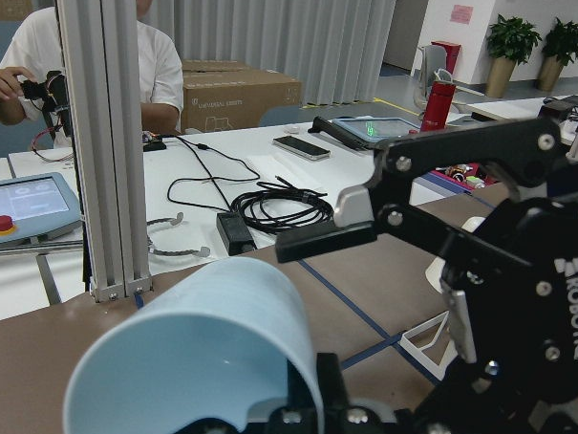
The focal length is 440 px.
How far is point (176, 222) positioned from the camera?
85.4 centimetres

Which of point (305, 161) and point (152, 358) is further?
point (305, 161)

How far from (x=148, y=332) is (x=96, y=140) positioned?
326 mm

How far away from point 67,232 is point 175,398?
69.3cm

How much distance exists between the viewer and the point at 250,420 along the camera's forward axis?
0.527ft

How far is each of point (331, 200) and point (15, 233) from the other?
627mm

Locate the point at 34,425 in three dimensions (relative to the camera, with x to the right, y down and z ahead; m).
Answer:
(-0.227, 0.186, 0.390)

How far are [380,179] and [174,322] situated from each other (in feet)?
0.321

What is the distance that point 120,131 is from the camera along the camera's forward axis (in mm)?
442

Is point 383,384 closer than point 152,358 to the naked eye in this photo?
No

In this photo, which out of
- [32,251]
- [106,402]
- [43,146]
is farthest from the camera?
[43,146]

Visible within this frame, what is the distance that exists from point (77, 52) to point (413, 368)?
47.1 cm

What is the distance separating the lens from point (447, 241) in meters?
0.157

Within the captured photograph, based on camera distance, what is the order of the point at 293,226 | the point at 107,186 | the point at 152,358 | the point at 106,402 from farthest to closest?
1. the point at 293,226
2. the point at 107,186
3. the point at 152,358
4. the point at 106,402

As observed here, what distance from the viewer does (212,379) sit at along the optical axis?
18.1 cm

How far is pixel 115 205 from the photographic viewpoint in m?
0.475

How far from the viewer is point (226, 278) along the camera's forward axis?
15.9 cm

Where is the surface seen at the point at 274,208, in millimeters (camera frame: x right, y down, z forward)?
(-31, -17, 951)

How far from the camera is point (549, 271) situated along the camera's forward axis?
16.0 centimetres

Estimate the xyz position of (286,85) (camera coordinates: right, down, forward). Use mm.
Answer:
(-21, -935, 3163)

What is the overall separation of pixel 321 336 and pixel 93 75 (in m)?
0.372

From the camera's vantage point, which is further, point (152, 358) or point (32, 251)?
point (32, 251)

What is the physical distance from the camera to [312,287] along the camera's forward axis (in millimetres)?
613
